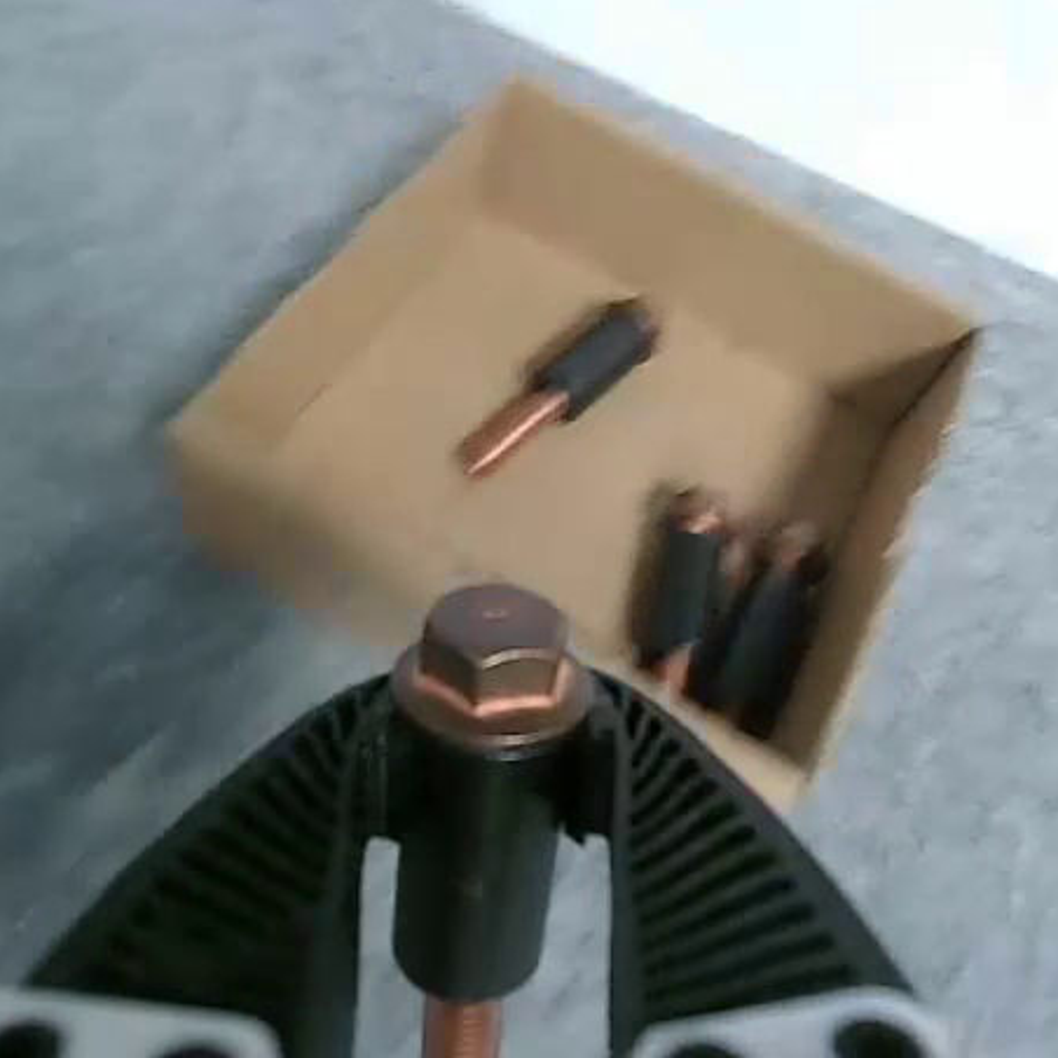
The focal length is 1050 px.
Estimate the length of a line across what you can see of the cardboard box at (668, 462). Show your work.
Physical span ≈ 15.8 cm
Edge pixels: (298, 291), (895, 567)
Span in the image = sqrt((895 - 298)^2 + (567 - 291)^2) = 658 px
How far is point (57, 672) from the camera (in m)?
0.247
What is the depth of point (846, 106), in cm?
36.2
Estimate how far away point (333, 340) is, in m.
0.283
